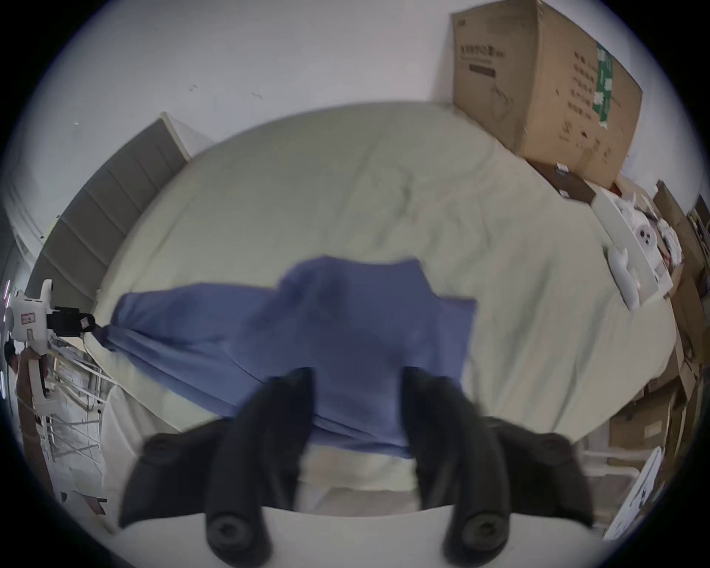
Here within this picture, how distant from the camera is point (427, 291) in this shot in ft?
0.728

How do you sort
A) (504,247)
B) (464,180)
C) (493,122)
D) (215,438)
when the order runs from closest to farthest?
(215,438) < (504,247) < (464,180) < (493,122)

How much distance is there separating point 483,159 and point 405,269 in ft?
1.227

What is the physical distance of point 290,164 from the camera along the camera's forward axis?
440mm

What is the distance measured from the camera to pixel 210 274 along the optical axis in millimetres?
291

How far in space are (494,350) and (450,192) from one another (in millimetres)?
256

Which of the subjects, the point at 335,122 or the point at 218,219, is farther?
the point at 335,122

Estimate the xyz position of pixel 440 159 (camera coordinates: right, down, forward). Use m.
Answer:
(0.179, -0.261, 0.368)

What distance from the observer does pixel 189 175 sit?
653 millimetres

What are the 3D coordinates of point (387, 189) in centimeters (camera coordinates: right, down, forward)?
(5.4, -15.8, 32.7)

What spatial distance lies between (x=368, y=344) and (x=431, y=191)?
0.267 metres

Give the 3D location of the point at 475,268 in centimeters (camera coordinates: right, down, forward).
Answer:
(15.0, -2.0, 23.4)

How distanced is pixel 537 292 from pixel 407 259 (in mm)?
181

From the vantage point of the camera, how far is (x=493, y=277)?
22.3cm

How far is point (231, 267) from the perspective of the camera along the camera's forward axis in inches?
11.41

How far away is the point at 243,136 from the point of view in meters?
0.757

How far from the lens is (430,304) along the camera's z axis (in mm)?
210

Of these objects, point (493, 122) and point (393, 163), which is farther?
point (493, 122)

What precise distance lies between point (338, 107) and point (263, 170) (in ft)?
1.992

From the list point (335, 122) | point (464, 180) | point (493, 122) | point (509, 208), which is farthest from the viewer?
point (335, 122)

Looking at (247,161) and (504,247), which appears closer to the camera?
(504,247)

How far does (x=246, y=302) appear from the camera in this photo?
247 mm

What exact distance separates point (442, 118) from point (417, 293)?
2.290 ft
